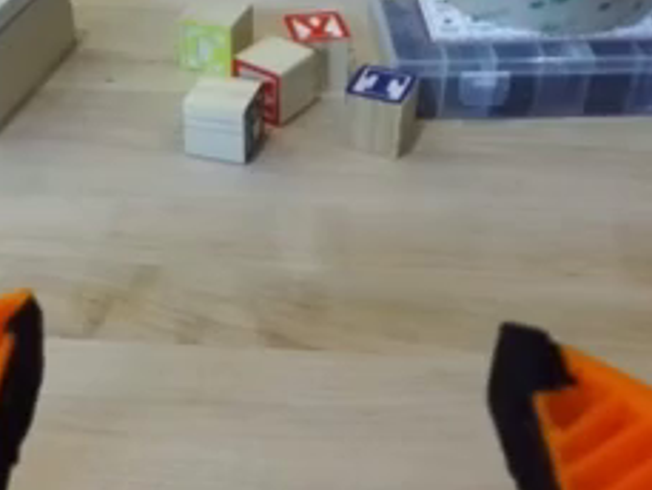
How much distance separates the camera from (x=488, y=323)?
0.42 metres

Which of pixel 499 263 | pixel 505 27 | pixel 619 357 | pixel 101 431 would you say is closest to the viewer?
pixel 101 431

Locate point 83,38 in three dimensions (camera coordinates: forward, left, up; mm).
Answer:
(581, 137, 116)

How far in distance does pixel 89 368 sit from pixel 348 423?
0.10 m

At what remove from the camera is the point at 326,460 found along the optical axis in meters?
0.36

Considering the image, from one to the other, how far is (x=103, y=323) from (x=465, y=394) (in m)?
0.14

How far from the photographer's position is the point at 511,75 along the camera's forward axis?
1.684 feet

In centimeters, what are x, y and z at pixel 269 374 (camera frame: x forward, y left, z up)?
(38.9, 2.2, -4.9)

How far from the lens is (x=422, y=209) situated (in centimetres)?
47.1

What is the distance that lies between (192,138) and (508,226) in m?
0.15

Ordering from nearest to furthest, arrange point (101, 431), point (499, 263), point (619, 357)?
point (101, 431)
point (619, 357)
point (499, 263)

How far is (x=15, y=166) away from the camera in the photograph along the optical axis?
19.02 inches

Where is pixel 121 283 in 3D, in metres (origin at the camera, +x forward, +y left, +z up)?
(0.424, 0.085, -0.016)

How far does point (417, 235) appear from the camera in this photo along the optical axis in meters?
0.46

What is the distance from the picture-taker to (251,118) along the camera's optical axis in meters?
0.49

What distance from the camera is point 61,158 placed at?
0.49 metres

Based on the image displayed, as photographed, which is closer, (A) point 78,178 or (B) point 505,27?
(A) point 78,178

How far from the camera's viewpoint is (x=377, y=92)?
49.1 cm

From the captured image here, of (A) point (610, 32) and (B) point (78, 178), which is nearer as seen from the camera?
(B) point (78, 178)

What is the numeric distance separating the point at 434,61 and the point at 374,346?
6.63 inches

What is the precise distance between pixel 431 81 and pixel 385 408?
0.632ft

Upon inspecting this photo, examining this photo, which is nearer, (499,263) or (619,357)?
(619,357)
